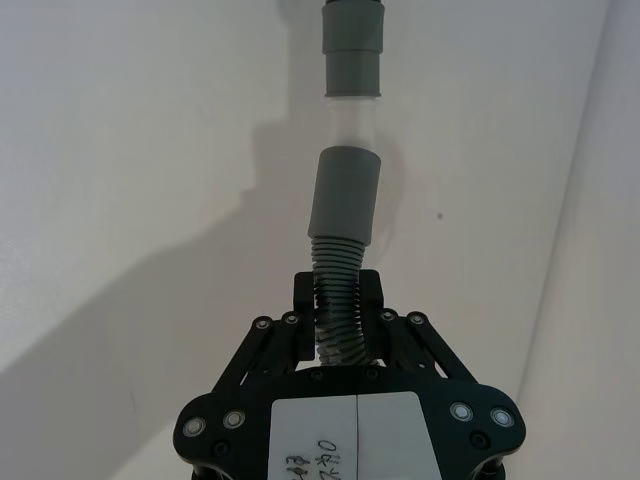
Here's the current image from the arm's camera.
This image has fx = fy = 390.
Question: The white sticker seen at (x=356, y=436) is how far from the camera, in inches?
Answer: 3.8 in

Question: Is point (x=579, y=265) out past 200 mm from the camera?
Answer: yes

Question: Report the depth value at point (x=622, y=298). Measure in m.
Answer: 0.364 m

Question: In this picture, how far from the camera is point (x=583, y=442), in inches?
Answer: 15.3 in

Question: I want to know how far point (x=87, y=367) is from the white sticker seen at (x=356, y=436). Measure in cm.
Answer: 18.2 cm

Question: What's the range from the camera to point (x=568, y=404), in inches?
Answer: 15.0 in

